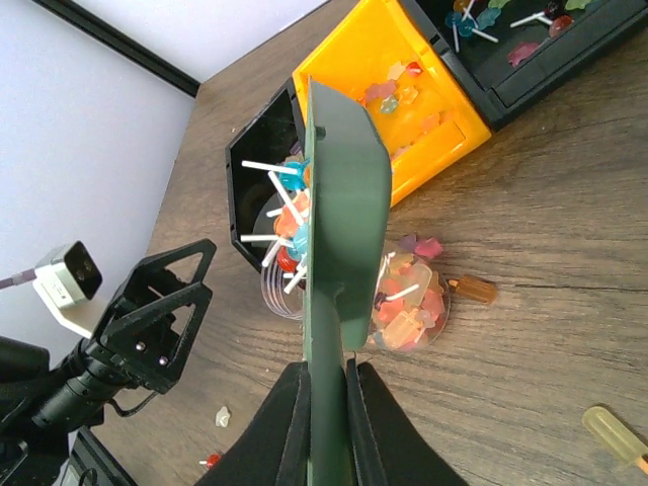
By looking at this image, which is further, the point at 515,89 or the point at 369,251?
the point at 515,89

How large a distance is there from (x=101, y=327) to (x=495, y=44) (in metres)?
0.406

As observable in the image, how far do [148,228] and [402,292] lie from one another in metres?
0.693

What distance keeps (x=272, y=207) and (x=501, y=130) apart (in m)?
0.245

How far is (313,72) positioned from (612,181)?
0.280 metres

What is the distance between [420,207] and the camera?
34.0cm

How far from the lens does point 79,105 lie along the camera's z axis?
2.432 feet

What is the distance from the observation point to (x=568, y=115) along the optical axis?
0.899ft

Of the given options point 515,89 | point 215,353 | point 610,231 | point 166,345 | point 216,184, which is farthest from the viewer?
point 216,184

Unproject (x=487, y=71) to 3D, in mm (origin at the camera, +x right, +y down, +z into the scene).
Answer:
(140, -145, 331)

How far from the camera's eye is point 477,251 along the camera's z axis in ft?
0.955

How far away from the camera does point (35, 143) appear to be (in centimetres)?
69.0

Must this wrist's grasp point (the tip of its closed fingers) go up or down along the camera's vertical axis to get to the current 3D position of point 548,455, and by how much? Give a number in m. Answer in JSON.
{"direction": "down", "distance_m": 0.087}

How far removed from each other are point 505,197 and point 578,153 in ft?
0.174

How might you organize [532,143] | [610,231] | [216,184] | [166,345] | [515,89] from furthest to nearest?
[216,184], [166,345], [532,143], [515,89], [610,231]

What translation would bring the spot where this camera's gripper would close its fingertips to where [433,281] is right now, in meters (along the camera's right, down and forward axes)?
(0.077, -0.007, 0.183)

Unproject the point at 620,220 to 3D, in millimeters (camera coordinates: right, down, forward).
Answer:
(178, -14, 234)

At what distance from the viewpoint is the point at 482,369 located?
26.3 centimetres

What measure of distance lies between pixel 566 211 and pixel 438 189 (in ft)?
0.330

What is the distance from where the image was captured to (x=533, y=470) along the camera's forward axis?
0.226m

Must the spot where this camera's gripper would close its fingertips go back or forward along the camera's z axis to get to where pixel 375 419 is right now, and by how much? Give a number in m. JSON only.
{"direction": "back", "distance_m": 0.030}

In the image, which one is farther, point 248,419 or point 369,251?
point 248,419

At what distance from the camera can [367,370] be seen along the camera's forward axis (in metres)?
0.086

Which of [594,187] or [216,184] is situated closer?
[594,187]

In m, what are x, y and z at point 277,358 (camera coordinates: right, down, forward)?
(-0.045, 0.120, 0.408)

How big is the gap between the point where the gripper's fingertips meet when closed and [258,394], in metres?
0.345

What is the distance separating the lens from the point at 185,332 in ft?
0.998
